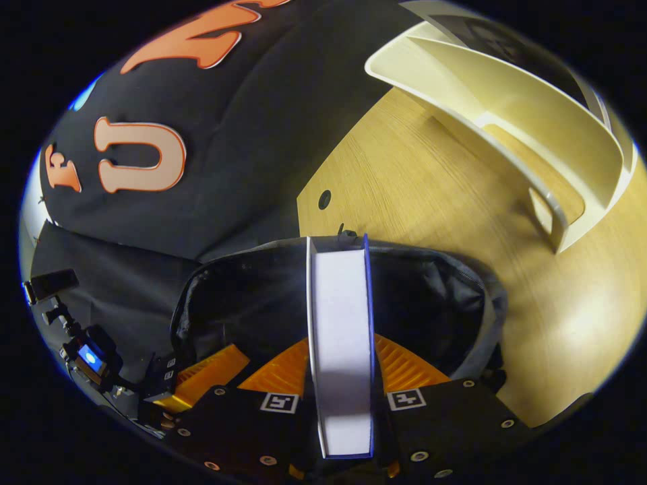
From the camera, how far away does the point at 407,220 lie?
12.32 inches

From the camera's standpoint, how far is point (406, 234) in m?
0.311

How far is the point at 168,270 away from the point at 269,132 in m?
0.661

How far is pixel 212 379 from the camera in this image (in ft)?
0.315

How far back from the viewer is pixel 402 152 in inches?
13.40

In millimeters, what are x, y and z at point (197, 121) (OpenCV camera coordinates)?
(-286, -308, 344)

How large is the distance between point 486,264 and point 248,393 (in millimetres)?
257

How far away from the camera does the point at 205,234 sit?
731mm

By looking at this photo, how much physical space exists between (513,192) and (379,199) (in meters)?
0.240

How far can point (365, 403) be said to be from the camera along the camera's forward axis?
8.6cm

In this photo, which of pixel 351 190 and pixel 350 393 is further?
pixel 351 190

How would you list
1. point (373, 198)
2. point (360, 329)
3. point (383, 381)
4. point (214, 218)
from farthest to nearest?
point (214, 218) > point (373, 198) > point (360, 329) > point (383, 381)

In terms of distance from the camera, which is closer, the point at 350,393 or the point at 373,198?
the point at 350,393

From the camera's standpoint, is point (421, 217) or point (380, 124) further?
point (380, 124)

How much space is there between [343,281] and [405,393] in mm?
77

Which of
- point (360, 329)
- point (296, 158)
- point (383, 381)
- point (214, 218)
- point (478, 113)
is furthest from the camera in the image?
point (214, 218)

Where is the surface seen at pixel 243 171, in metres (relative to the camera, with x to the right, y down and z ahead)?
(-0.222, -0.223, 0.534)

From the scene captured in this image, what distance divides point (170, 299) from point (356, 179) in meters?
0.722

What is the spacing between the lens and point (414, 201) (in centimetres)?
30.7

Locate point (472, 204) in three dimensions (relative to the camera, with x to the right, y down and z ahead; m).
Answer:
(0.187, -0.056, 0.218)

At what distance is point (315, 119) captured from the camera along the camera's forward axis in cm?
44.1

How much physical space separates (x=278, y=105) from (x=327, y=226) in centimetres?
35.3

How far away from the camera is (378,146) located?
39.9 centimetres
